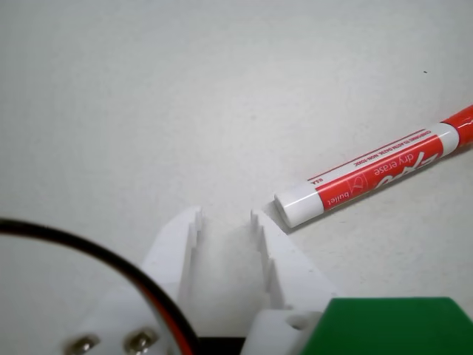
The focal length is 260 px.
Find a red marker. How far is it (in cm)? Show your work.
Pixel: (374, 173)
Opposite edges: (372, 150), (387, 183)
Apparent size = √((387 - 372)² + (183 - 150)²) = 36 px
Real size ≈ 1.8 cm
Distance = focal length × real size / apparent size = 260 × 1.8 / 36 = 13.0 cm
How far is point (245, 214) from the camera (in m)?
0.14
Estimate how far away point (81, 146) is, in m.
0.14
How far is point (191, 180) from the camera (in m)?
0.14
